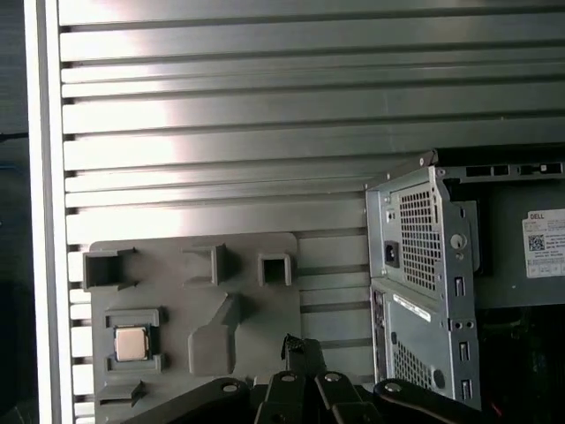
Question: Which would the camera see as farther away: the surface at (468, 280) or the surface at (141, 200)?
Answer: The surface at (141, 200).

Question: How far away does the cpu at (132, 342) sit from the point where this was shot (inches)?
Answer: About 13.8 in.

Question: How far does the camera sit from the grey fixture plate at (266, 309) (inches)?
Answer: About 14.5 in.

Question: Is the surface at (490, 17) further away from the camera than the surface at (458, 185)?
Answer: Yep.

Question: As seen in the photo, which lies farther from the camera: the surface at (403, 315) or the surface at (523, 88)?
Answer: The surface at (523, 88).

